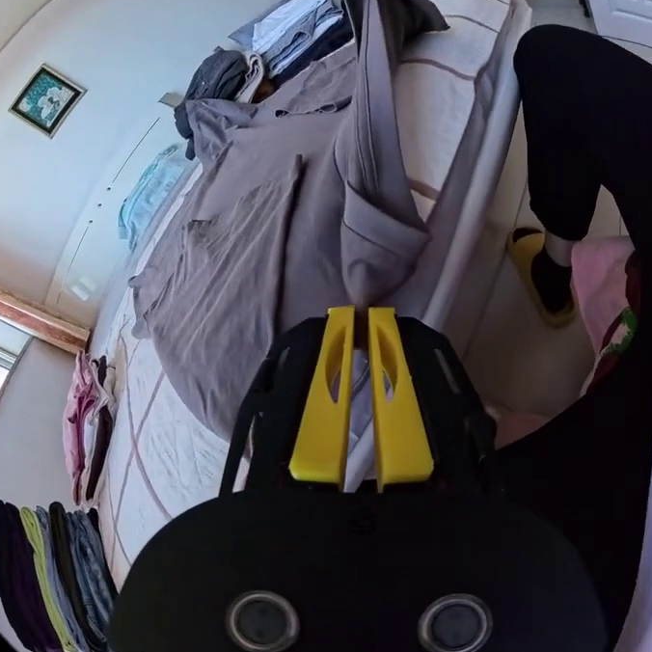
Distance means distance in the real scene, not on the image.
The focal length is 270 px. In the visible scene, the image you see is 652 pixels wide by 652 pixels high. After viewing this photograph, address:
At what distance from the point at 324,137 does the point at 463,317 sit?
25.01 inches

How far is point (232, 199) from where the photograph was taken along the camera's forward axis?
0.332 metres

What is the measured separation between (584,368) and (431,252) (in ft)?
1.959

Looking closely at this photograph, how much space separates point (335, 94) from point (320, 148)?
12.7 cm

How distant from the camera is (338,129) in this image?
0.236 m

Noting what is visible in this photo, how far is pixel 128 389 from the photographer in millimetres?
392

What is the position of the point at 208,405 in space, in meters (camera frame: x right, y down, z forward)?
(-0.100, 0.068, 0.216)

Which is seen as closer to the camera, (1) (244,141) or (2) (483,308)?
(1) (244,141)

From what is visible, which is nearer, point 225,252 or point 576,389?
point 225,252

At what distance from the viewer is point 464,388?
3.08 inches

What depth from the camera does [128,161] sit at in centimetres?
159.8

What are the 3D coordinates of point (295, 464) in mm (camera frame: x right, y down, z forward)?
(-8, 36, 65)

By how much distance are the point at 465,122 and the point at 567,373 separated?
623mm

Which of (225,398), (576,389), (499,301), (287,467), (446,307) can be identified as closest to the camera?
(287,467)

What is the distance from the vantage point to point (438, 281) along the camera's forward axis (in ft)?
0.838

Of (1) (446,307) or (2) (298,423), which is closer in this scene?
(2) (298,423)

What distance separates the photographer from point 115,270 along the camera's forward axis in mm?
1802

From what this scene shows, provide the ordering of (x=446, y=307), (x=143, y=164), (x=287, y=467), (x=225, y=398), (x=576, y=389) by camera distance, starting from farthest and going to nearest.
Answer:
(x=143, y=164) → (x=576, y=389) → (x=446, y=307) → (x=225, y=398) → (x=287, y=467)

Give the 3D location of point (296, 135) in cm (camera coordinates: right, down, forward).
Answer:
(-4.2, -24.1, 29.3)

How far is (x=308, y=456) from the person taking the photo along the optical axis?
0.067 meters

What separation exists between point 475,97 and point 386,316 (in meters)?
0.329

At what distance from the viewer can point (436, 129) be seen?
220mm

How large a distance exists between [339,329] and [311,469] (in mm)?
58
